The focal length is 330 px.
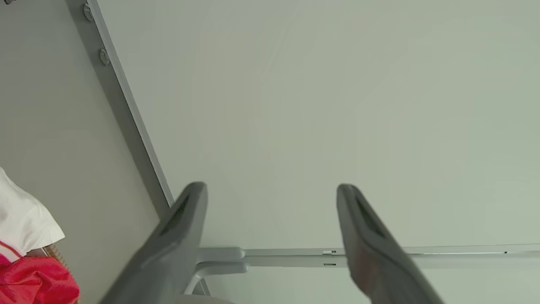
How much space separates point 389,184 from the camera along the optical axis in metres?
0.743

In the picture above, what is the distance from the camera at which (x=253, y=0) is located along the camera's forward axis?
1.947 feet

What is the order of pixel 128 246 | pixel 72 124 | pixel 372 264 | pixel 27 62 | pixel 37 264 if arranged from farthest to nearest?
pixel 128 246 → pixel 72 124 → pixel 27 62 → pixel 37 264 → pixel 372 264

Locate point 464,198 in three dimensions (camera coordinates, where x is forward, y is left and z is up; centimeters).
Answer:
(72.4, -43.4, -10.2)

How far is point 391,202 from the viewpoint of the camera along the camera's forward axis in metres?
0.769

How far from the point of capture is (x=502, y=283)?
78.1 centimetres

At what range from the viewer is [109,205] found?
71.9 cm

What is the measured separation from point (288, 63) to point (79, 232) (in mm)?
531

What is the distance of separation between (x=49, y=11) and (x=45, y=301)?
1.706 ft

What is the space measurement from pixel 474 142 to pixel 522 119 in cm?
8.7

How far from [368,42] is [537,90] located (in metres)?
0.310

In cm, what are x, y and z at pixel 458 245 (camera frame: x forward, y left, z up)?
(79.3, -46.6, -23.0)

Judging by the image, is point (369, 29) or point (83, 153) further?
point (83, 153)

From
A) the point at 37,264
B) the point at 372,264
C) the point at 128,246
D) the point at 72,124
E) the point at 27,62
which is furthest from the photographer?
the point at 128,246

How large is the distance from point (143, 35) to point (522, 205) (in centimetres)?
87.4

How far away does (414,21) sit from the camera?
565mm

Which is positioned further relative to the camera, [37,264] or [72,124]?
[72,124]

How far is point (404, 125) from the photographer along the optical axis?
26.10 inches

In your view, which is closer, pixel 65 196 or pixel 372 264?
pixel 372 264

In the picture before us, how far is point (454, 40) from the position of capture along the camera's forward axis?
567 mm

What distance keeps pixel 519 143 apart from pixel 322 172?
38.8cm

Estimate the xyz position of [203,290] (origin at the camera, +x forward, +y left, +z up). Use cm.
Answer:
(102.2, 21.1, -44.9)

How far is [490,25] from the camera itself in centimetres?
54.4
